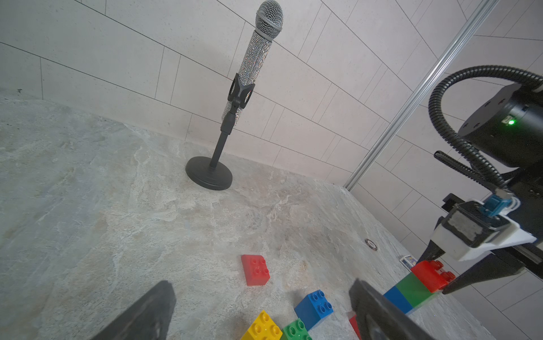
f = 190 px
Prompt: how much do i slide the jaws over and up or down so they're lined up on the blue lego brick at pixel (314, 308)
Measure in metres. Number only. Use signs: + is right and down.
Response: (0.07, 0.17)

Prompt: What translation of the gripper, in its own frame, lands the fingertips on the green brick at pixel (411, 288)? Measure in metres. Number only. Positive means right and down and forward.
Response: (0.23, 0.19, 0.13)

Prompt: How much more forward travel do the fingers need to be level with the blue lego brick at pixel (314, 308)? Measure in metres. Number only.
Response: 0.09

